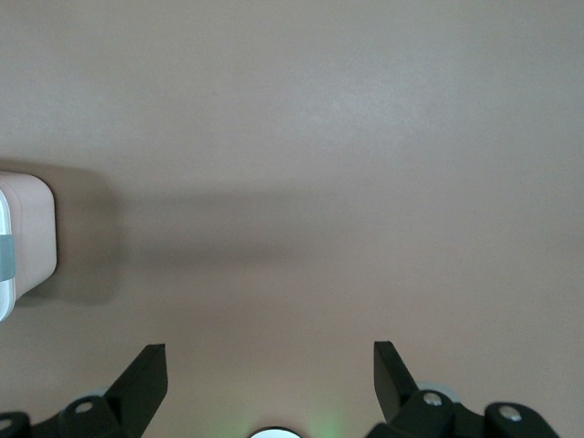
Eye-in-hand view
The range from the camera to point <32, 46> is 22.4 inches.
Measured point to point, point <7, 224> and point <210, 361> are 15.9 inches apart.
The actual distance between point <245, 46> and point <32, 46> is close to 13.7 inches.
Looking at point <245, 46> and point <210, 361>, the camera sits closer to point <245, 46>.
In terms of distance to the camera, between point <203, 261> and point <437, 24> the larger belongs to point <203, 261>.
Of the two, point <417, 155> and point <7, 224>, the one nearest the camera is point <7, 224>.
